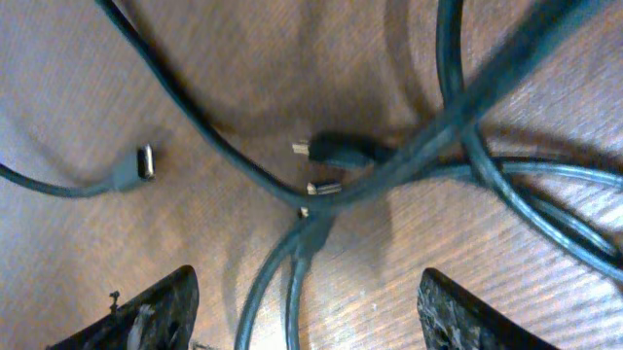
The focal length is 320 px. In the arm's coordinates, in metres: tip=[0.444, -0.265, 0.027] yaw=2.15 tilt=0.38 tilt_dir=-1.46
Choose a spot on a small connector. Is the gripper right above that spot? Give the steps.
Small connector: at (132, 171)
Going straight down, the gripper lands at: (337, 240)
Error right in the image ≈ -0.098 m
Error up in the image ≈ 0.020 m
Image right, in the arm's axes = (cos(yaw), sin(yaw)) = (cos(2.15), sin(2.15)) = (-0.547, 0.837)
Image up, in the arm's axes = (-sin(yaw), cos(yaw)) = (-0.837, -0.547)
Move = error right * image right + error up * image up = -0.098 * (-0.547, 0.837) + 0.020 * (-0.837, -0.547) = (0.037, -0.093) m
Target = tip + move = (0.444, -0.265) + (0.037, -0.093) = (0.481, -0.358) m
Distance to move = sqrt(0.037^2 + (-0.093)^2) = 0.100 m
Lined up (within 0.02 m)? 0.100 >= 0.02, so no
